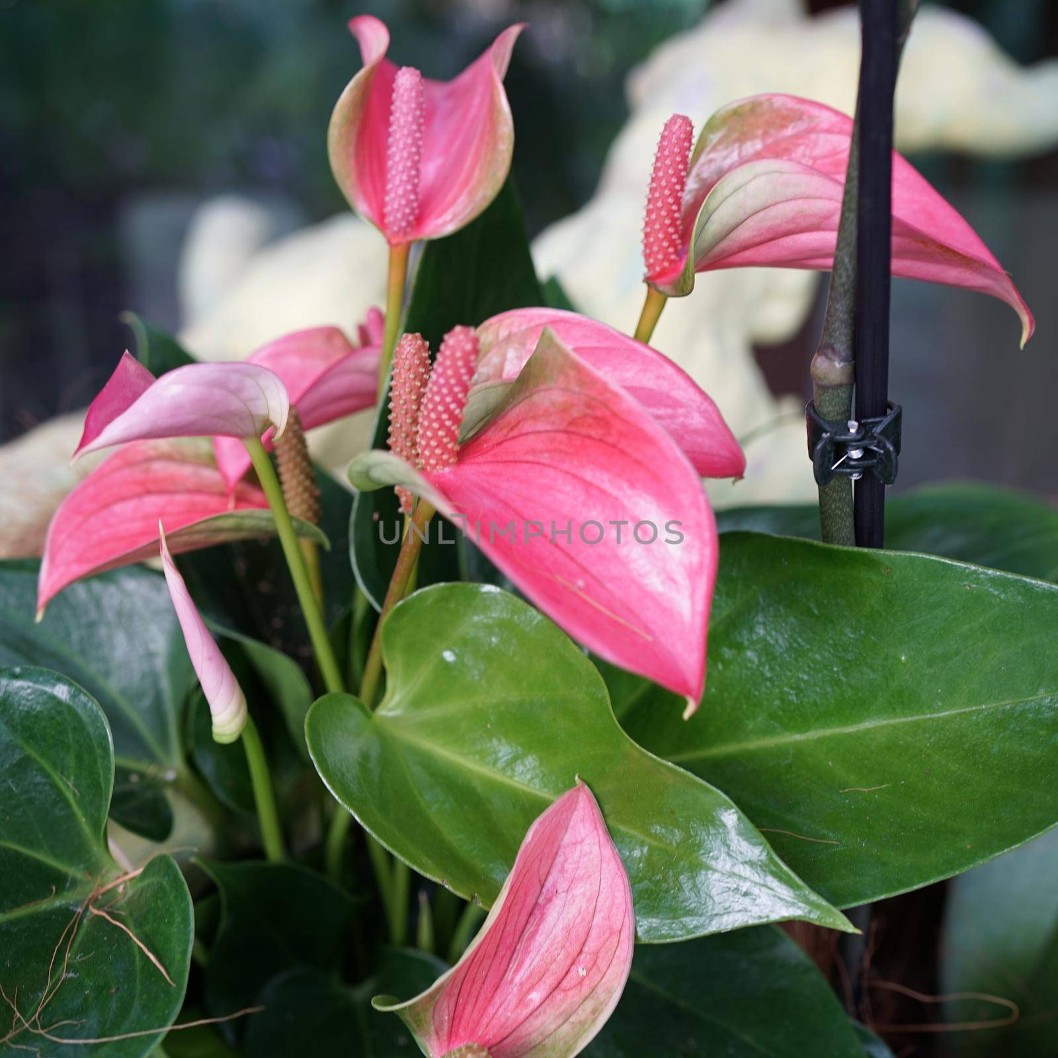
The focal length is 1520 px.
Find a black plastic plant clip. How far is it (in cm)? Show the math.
Location: (854, 446)
Opposite edges: (809, 447), (899, 446)
Size in the image = √((899 - 809)² + (447 - 446)²) = 90 px
Physical size ≈ 1.9 cm
Distance from the camera = focal length × physical size / size in the image = 1520 × 1.9 / 90 = 32.1 cm
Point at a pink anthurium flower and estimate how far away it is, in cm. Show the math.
Location: (793, 202)
Opposite edges: (653, 174), (1027, 307)
Size in the image = √((1027 - 653)² + (307 - 174)²) = 397 px
Physical size ≈ 8.6 cm
Distance from the camera = focal length × physical size / size in the image = 1520 × 8.6 / 397 = 32.9 cm
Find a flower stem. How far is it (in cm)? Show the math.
Location: (296, 566)
Opposite edges: (254, 437), (338, 691)
Size in the image = √((338 - 254)² + (691 - 437)²) = 268 px
Physical size ≈ 6.1 cm
Distance from the camera = focal length × physical size / size in the image = 1520 × 6.1 / 268 = 34.6 cm
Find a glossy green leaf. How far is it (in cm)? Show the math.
Location: (530, 754)
Opposite edges: (331, 694), (839, 927)
Size in the image = √((839 - 331)² + (927 - 694)²) = 559 px
Physical size ≈ 11.9 cm
Distance from the camera = focal length × physical size / size in the image = 1520 × 11.9 / 559 = 32.4 cm
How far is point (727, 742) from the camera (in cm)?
34.4
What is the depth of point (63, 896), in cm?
33.4
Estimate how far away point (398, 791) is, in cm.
33.2
